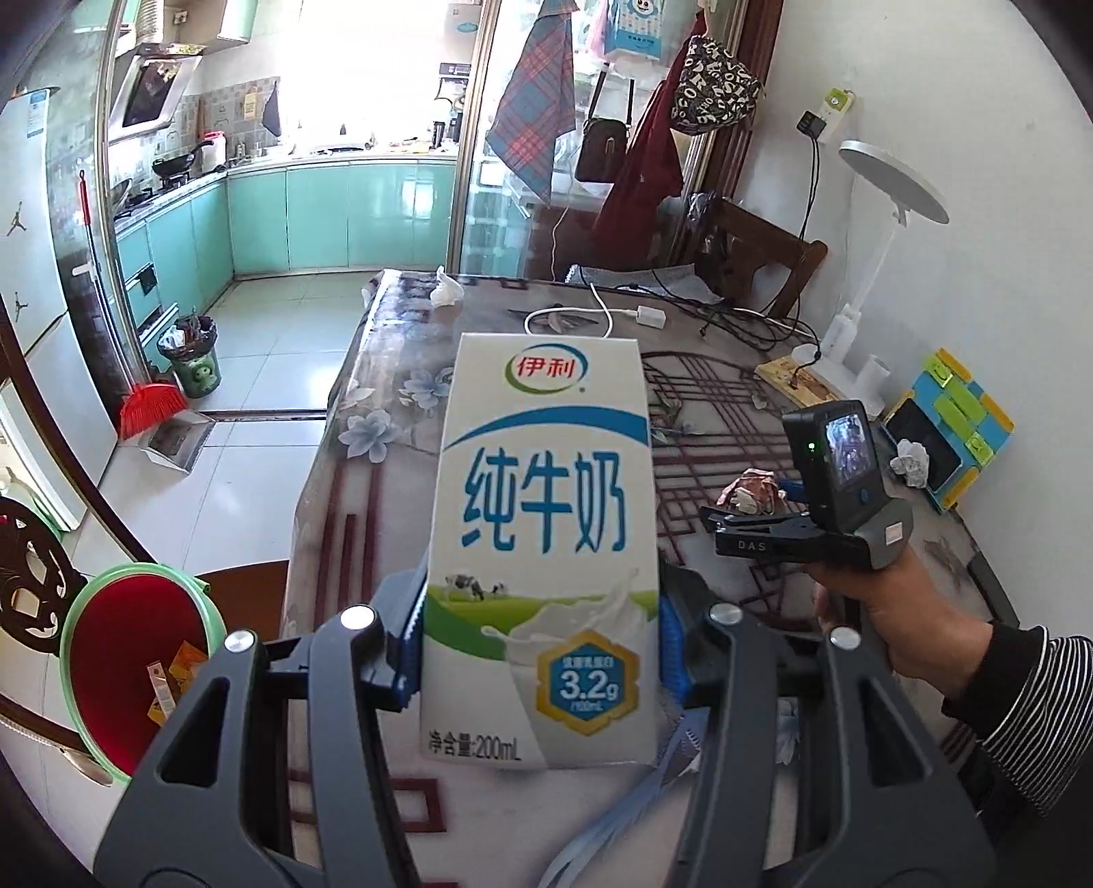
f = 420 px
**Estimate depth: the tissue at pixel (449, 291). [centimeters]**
56.2 cm.

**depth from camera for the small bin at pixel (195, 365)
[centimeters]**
123.7 cm.

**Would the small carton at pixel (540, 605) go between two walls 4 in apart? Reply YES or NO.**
YES.

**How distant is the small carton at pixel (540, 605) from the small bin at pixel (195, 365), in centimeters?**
183.1 cm.

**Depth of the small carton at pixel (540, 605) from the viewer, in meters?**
0.084 m.

